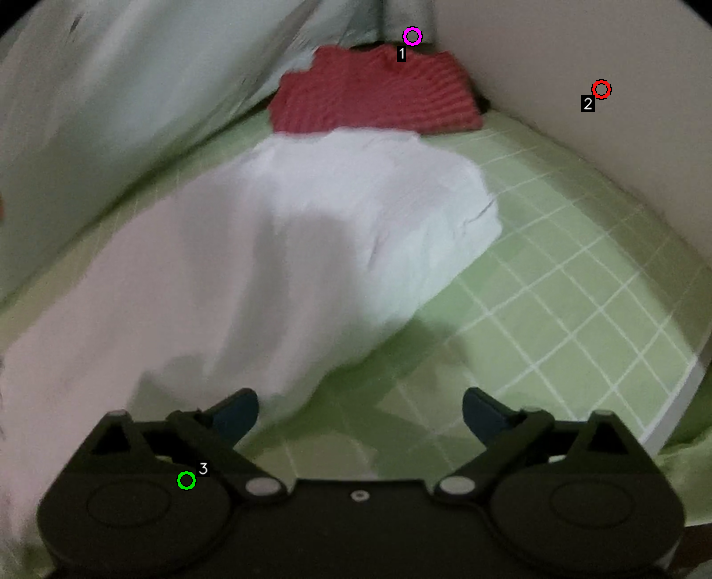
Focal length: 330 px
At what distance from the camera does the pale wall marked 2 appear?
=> 22.0 cm
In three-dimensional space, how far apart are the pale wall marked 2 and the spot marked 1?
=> 31.2 cm
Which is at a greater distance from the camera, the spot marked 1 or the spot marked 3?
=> The spot marked 1
